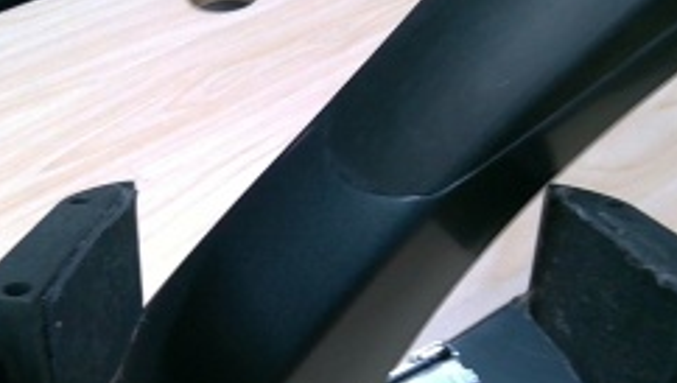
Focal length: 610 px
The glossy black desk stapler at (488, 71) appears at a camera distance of 9.3 centimetres.
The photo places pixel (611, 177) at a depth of 30.5 centimetres.
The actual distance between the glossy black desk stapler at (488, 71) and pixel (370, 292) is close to 3.8 centimetres.
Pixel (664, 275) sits 8.1 centimetres from the camera.
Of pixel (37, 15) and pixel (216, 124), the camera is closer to pixel (216, 124).
